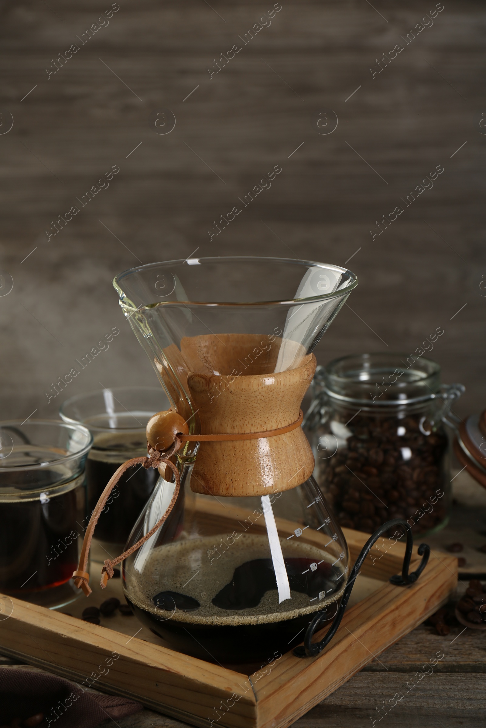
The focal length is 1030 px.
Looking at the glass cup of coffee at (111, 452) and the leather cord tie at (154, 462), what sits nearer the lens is the leather cord tie.
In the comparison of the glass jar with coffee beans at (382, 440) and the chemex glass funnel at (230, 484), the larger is the chemex glass funnel.
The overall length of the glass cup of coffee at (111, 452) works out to 105mm.
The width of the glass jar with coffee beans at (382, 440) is 87mm.
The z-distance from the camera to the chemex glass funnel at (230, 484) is 501mm.
